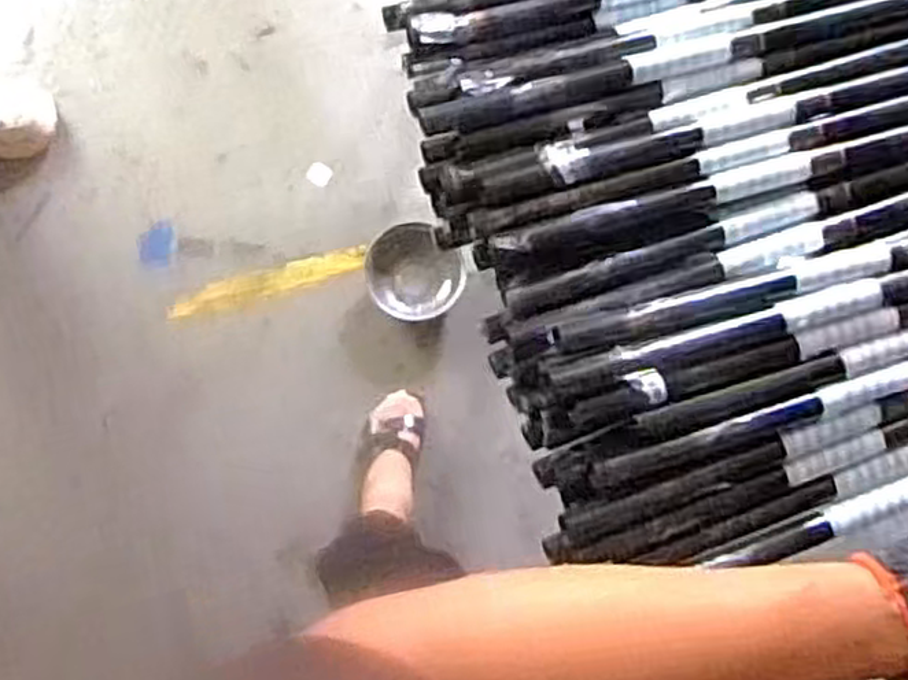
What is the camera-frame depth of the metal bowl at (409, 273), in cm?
142.5
